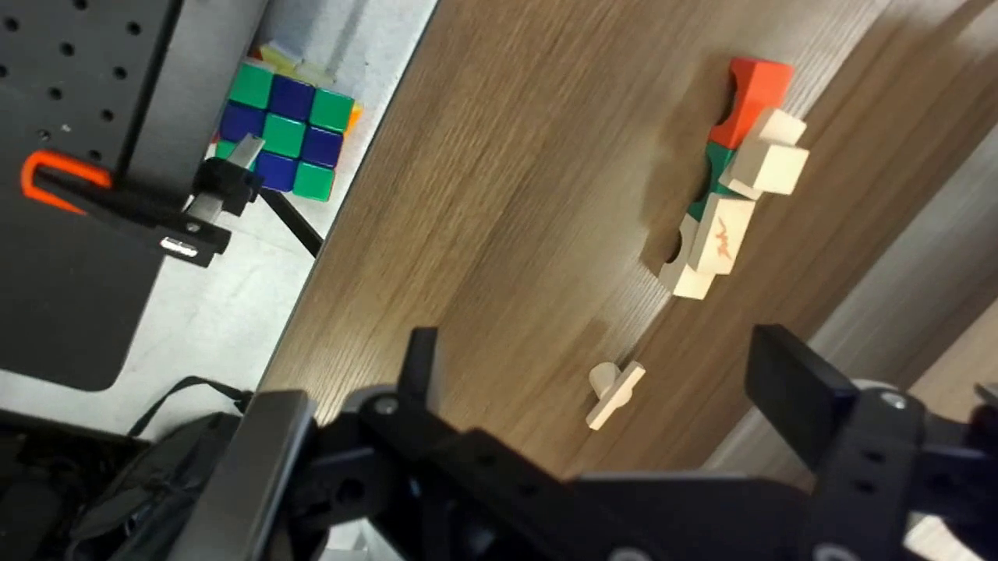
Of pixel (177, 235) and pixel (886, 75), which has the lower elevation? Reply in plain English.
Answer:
Pixel (886, 75) is lower.
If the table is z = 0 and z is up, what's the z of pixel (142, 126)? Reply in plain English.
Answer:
It's 0.6 inches up.
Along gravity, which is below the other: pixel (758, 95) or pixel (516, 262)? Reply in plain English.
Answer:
Pixel (516, 262) is lower.
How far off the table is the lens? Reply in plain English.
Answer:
The camera is at 15.7 inches.
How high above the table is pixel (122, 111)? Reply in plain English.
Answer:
It's 0.7 inches up.
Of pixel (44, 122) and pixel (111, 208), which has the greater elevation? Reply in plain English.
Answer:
Pixel (111, 208) is higher.
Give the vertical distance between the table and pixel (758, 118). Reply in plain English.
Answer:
It's 1.2 inches up.
